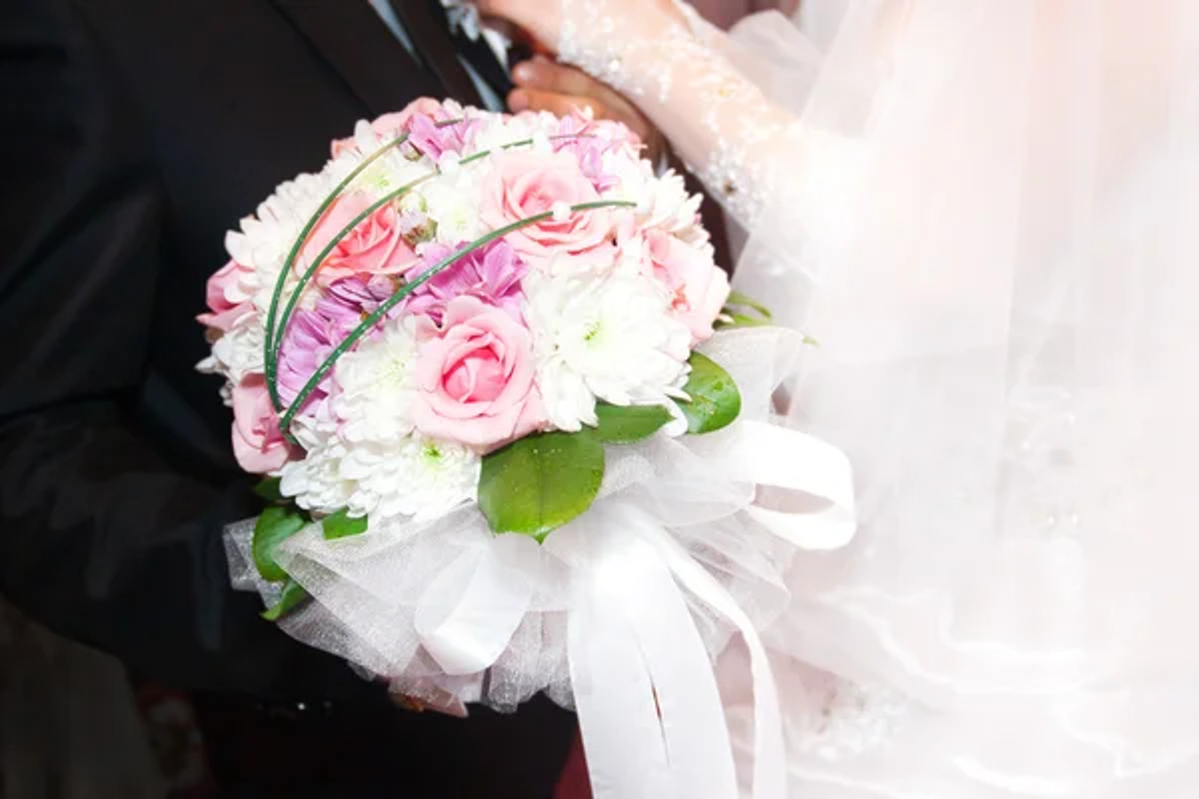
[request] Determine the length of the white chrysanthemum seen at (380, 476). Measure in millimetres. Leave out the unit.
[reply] 90
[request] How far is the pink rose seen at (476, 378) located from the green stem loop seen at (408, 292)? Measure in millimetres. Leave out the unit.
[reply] 53
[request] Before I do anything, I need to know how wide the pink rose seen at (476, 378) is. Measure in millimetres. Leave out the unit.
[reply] 69
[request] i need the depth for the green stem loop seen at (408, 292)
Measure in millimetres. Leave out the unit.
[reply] 763
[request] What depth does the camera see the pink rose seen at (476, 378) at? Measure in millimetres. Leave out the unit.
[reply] 748
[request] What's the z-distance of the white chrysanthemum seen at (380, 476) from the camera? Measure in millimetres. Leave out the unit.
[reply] 762
